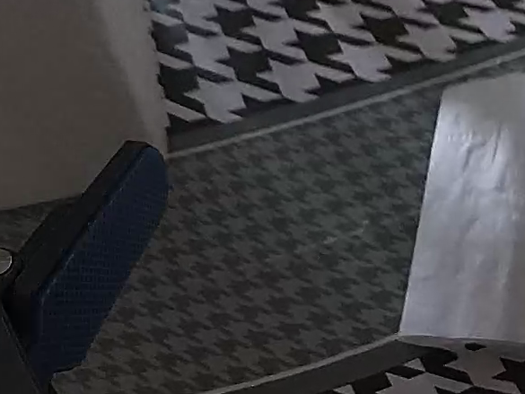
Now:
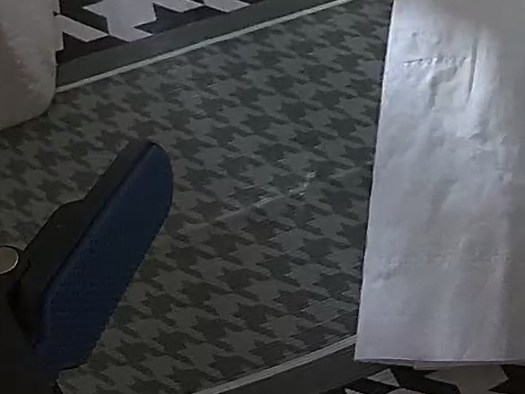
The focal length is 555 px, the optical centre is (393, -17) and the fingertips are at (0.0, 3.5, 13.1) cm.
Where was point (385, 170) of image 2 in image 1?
[429, 211]
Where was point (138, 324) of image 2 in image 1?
[232, 326]
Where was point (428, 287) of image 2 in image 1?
[451, 292]
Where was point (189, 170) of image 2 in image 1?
[273, 217]
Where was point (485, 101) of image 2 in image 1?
[505, 164]
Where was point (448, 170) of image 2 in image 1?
[473, 211]
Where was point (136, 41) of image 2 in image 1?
[230, 123]
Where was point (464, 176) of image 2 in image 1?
[484, 215]
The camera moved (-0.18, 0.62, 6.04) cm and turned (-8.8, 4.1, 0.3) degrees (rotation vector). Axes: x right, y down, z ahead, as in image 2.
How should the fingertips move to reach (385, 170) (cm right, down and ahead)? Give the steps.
Match in image 1: (429, 211)
Lens distortion: too large to triangulate
Depth ≈ 13.9 cm
Right of the camera ≈ -0.2 cm
Down from the camera ≈ 4.9 cm
From the fingertips = (right, down, depth) − fingertips = (-0.2, 4.9, 13.9) − (0.0, 3.5, 13.1) = (-0.2, 1.4, 0.8) cm
If I closed now, would that point be between the fingertips? maybe
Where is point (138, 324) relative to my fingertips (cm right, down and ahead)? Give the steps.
Match in image 1: (232, 326)
Lens distortion: large, but it has little effect on this depth
Without the rotation = (232, 326) rotated by (8.8, -4.1, -0.3) degrees = (204, 225)
Disparity in y = 225 − 324 = -99 px
Pixels from centre = 225 − (-17) = 242 px
Depth = (focal length × move down − pixels from centre × move ahead) / disparity = (555 × 0.62 − 242 × 6.04) / (-99) = (344.1 − 1461.68) / (-99) = -1117.58 / (-99) = 11.3 cm
Right of the camera ≈ -6.6 cm
Down from the camera ≈ 8.9 cm
From the fingertips = (right, down, depth) − fingertips = (-6.6, 8.9, 11.3) − (0.0, 3.5, 13.1) = (-6.6, 5.4, -1.8) cm
If I closed now, would that point be between the fingertips? no
